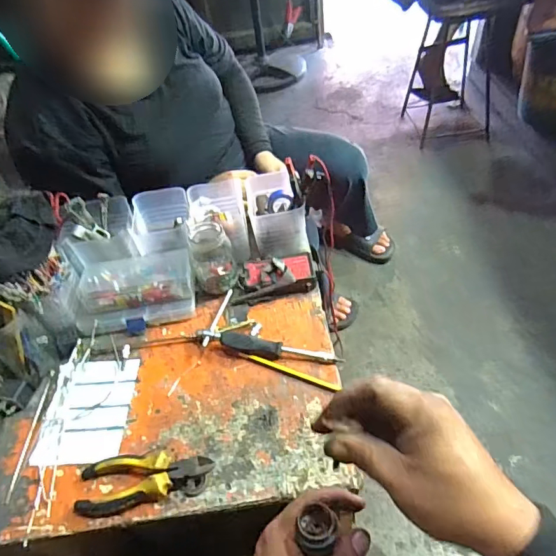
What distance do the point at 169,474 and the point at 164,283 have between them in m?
0.273

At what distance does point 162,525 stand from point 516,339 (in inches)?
35.83

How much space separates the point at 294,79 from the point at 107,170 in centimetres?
159.5

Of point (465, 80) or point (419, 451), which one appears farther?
point (465, 80)

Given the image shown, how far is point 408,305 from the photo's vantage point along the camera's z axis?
123.7 cm

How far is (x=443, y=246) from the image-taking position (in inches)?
55.23

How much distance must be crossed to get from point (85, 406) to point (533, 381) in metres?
0.977

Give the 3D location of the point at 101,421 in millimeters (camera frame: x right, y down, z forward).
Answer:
(-224, 182, 584)

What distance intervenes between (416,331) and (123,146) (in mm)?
816

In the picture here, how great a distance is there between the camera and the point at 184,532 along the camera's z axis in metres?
0.840

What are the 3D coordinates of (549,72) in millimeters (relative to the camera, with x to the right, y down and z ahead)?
(889, -672, 1505)

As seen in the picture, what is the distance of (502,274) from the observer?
1.274 meters

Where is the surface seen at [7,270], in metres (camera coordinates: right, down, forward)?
(-0.345, -0.010, 0.586)

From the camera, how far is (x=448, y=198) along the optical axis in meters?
1.610

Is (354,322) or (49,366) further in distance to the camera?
(354,322)

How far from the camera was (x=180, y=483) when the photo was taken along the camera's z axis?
1.698 ft

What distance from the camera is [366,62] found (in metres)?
2.286

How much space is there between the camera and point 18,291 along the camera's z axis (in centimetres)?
58.5

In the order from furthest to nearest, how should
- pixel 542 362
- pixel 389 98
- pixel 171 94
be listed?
pixel 389 98 → pixel 542 362 → pixel 171 94

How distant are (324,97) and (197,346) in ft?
5.616

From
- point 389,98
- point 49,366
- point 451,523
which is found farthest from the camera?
point 389,98

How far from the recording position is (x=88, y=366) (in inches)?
25.10

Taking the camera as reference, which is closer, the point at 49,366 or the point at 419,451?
the point at 419,451
